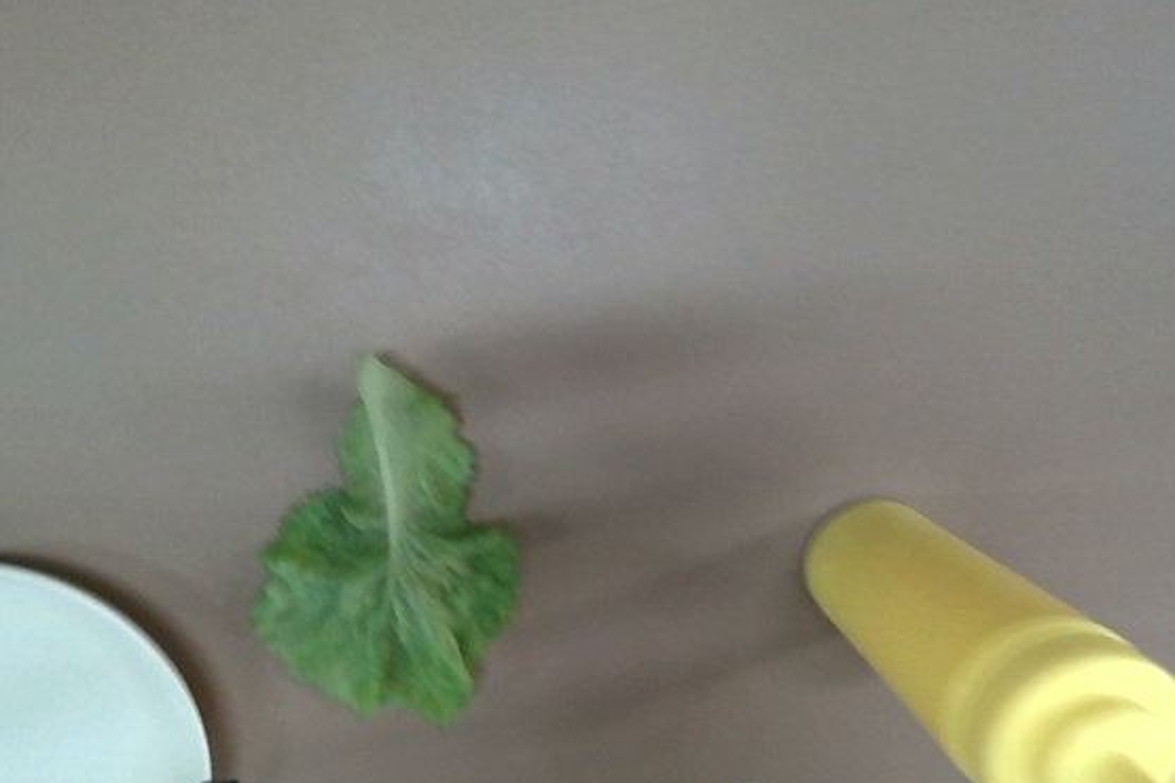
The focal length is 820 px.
How far does the bottle at x=1076, y=733 lie from the point of view of this shot (centimeters)? 22.8 cm
Jaw opening for the leaf at x=384, y=599 (centimeters)? 11.1 cm
How far off is the plate at x=37, y=739 from whoever took this picture (centimeters)? 40.5 cm
distance from camera to the leaf at x=384, y=599 (centimeters)? 37.7 cm
